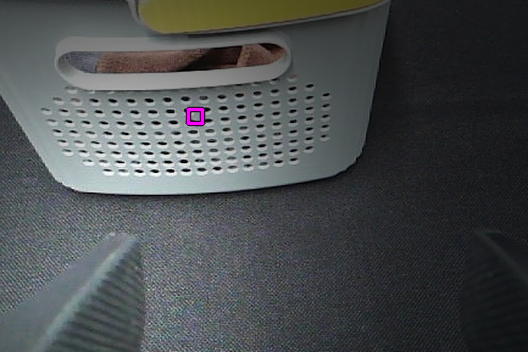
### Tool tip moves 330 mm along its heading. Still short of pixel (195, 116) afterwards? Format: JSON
{"estimate": false}

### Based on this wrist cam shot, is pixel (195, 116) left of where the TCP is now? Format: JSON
{"estimate": true}

